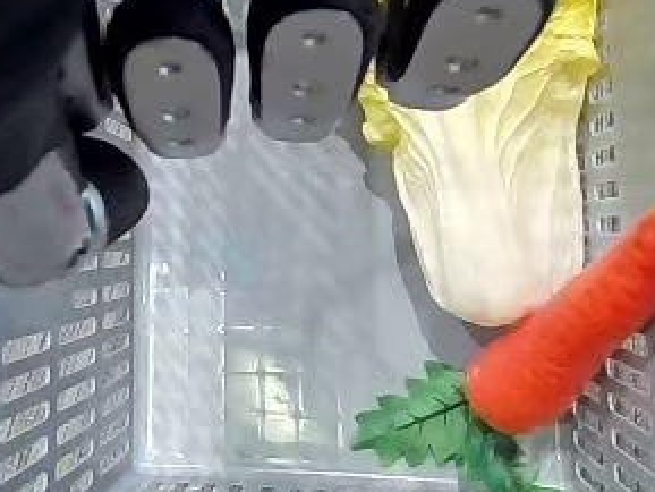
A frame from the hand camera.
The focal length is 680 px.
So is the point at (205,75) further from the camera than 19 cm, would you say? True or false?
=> False.
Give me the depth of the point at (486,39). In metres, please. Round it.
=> The camera is 0.09 m from the point at (486,39).
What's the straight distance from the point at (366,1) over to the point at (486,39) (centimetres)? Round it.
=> Somewhere around 2 cm.
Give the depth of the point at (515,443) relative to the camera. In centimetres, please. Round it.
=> 32 cm, roughly.
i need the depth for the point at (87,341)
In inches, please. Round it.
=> Maybe 11 in.
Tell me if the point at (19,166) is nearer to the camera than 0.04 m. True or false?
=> False.
